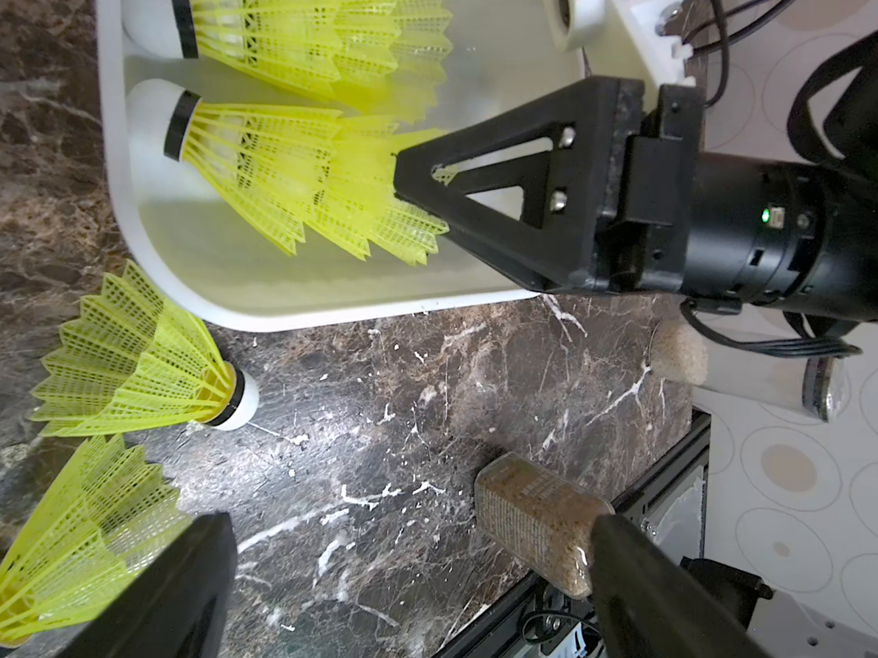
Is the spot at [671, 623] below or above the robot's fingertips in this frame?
below

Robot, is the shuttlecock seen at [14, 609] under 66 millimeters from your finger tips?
no

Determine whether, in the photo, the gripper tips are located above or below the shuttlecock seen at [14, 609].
above

